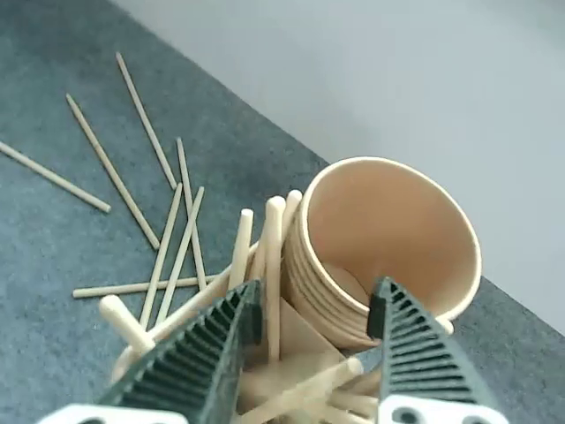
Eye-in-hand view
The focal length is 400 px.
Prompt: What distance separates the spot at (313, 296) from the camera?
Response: 6.0 inches

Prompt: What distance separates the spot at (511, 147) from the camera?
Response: 12.4 inches

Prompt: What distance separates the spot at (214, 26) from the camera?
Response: 16.5 inches

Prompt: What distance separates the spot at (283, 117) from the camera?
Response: 17.2 inches

